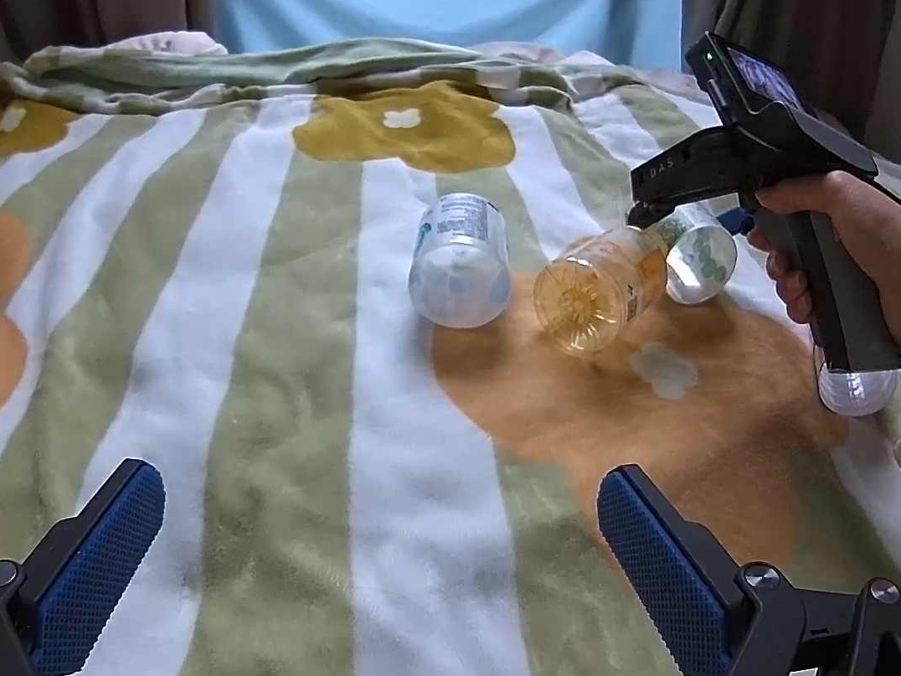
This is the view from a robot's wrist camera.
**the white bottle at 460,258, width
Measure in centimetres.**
5.7

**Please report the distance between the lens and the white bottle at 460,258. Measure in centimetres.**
29.0

